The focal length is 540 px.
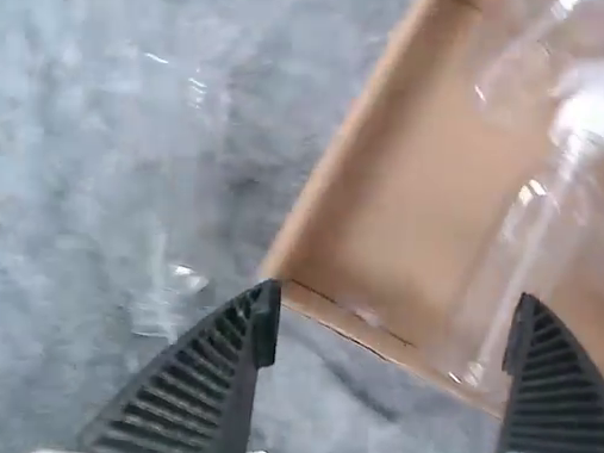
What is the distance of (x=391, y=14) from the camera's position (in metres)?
0.248

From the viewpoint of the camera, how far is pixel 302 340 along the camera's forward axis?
0.244 metres

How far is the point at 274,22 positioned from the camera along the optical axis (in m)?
0.255

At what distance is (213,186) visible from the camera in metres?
0.252

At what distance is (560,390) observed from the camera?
0.094m

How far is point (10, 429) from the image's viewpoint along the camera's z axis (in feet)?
0.850

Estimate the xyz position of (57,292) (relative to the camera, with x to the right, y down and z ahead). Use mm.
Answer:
(-112, 30, 259)

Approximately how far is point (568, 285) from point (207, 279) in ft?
0.535

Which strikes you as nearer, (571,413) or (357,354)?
(571,413)

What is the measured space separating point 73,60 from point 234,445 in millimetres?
226

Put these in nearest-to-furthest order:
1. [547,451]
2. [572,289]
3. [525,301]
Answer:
[547,451], [525,301], [572,289]

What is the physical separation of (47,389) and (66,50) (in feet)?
0.522

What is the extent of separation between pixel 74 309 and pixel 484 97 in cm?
21.4

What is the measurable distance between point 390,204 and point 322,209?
32 mm

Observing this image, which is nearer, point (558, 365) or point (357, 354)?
point (558, 365)

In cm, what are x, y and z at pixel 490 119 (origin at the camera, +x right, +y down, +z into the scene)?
(8.8, -5.0, 24.6)

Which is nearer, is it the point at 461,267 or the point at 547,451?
the point at 547,451

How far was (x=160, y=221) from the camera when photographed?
254 millimetres

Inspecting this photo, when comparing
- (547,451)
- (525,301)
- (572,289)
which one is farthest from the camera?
(572,289)

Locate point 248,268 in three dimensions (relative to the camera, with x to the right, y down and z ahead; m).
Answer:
(-0.024, 0.019, 0.248)

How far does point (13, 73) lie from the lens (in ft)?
0.881

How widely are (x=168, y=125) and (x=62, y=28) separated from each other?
0.072m

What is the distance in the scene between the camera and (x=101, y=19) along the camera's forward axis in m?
0.265
